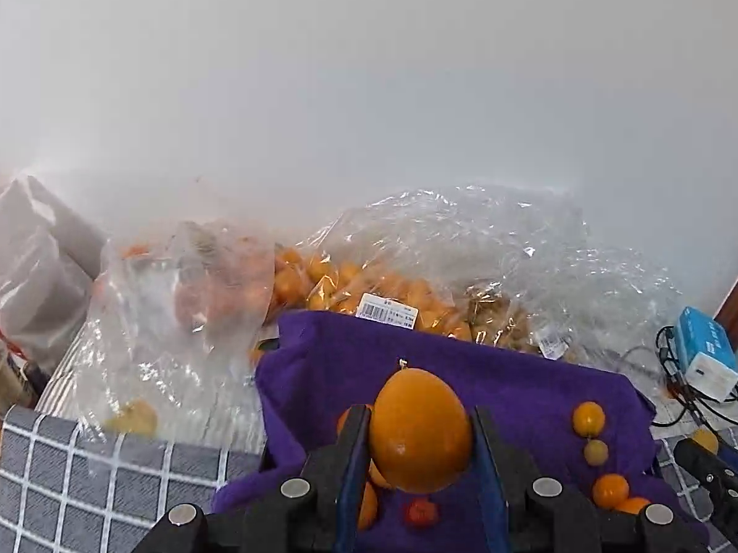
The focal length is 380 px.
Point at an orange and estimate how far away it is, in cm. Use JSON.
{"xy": [420, 426], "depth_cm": 10.1}
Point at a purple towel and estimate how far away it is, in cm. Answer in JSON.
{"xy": [331, 363], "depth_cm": 30.9}
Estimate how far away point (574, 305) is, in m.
0.41
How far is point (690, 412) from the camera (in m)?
0.40
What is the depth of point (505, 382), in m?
0.35
